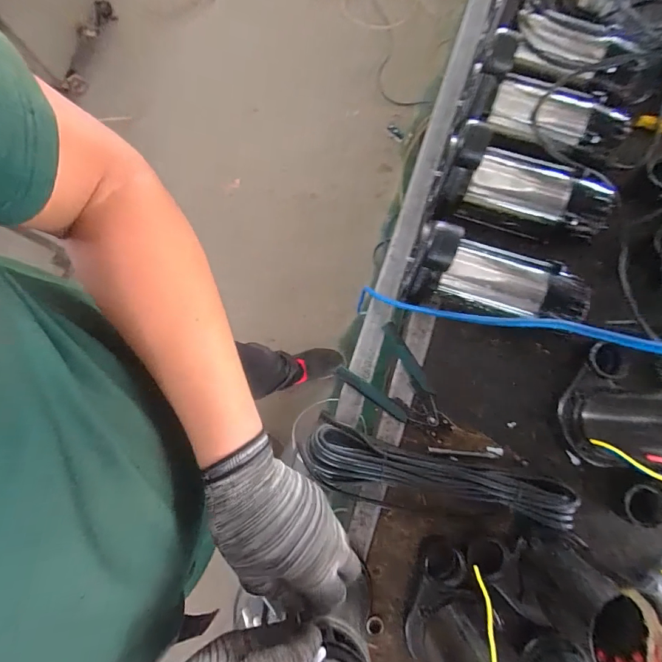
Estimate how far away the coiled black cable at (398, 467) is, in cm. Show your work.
Edges: (306, 444), (573, 524)
Physical size parallel to the image plane ~ 37.7 cm
Apparent size = sqrt((573 - 306)**2 + (524 - 444)**2) = 279 px
Focal length ~ 380 px
Distance = focal length * physical size / apparent size = 380 * 37.7 / 279 = 51.3 cm
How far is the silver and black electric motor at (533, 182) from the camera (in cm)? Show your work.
Edges: (441, 163), (613, 211)
Physical size parallel to the image plane ~ 24.8 cm
Apparent size = sqrt((613 - 441)**2 + (211 - 163)**2) = 179 px
Distance = focal length * physical size / apparent size = 380 * 24.8 / 179 = 52.6 cm
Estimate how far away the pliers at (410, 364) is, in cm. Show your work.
Edges: (336, 373), (451, 425)
Physical size parallel to the image plane ~ 18.4 cm
Apparent size = sqrt((451 - 336)**2 + (425 - 373)**2) = 126 px
Distance = focal length * physical size / apparent size = 380 * 18.4 / 126 = 55.5 cm
